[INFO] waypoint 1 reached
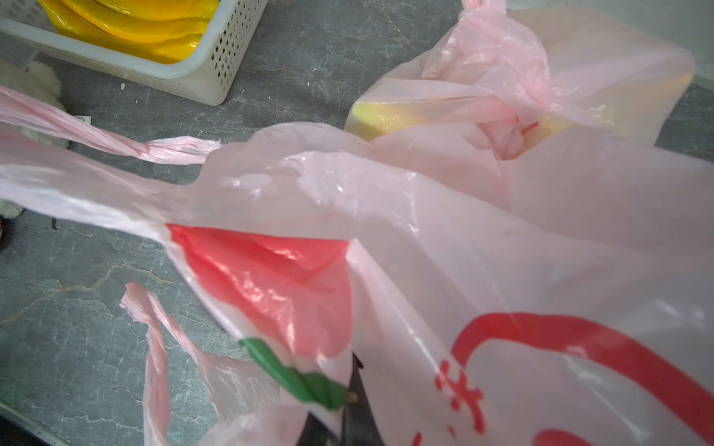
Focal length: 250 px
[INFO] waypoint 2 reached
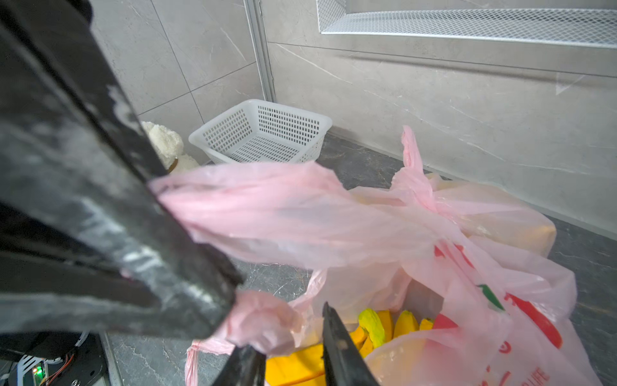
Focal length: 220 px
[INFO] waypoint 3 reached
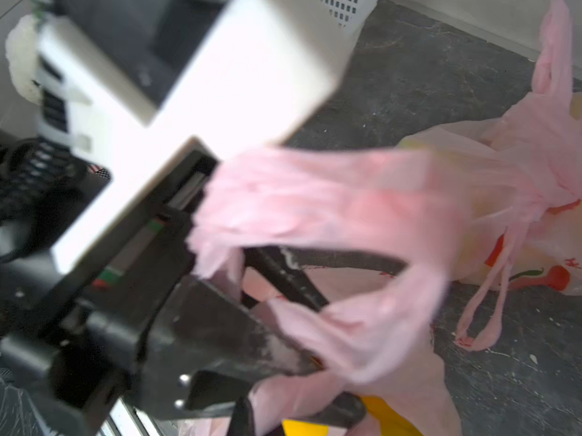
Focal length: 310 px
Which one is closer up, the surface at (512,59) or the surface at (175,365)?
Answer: the surface at (175,365)
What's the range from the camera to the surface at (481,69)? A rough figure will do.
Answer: 50 cm
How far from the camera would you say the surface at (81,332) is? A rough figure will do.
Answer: 8 cm
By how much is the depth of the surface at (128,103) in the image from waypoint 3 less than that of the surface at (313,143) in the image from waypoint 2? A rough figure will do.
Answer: 45 cm
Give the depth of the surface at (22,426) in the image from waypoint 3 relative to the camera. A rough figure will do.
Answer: 39 cm
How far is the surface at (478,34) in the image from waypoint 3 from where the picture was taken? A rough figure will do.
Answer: 52 cm
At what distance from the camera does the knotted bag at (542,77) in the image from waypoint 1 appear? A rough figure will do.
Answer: 17 cm
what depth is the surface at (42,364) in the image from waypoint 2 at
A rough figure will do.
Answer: 35 cm
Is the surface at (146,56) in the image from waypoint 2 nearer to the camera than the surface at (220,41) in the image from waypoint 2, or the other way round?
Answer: the surface at (146,56) in the image from waypoint 2
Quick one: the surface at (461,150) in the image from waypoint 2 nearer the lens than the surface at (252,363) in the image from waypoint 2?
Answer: no
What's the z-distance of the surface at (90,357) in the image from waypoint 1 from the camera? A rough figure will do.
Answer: 29 cm
